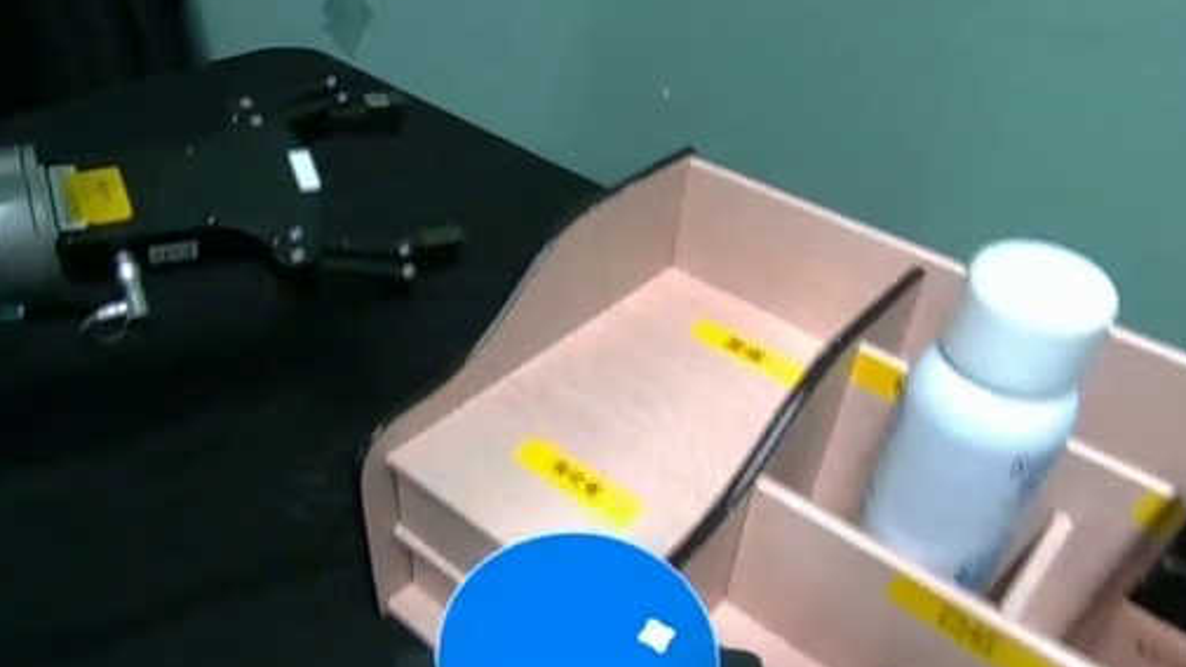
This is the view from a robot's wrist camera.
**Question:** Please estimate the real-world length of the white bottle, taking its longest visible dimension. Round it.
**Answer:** 0.09 metres.

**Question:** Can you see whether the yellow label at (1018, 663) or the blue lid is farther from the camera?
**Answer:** The yellow label.

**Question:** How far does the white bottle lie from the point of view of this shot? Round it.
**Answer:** 0.23 metres.

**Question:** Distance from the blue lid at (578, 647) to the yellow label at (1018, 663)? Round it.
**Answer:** 0.16 metres.

